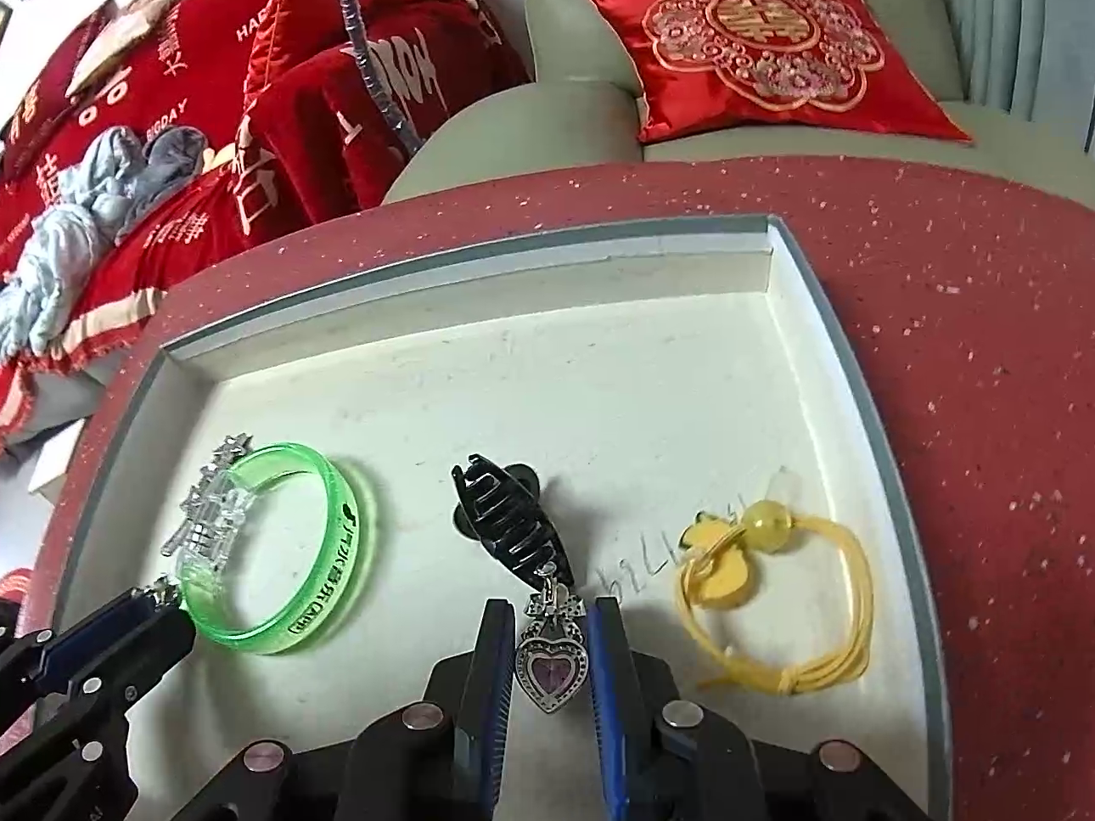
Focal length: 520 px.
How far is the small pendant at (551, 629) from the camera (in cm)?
13.1
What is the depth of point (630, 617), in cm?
13.0
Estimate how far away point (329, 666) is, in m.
0.140
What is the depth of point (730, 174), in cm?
23.5
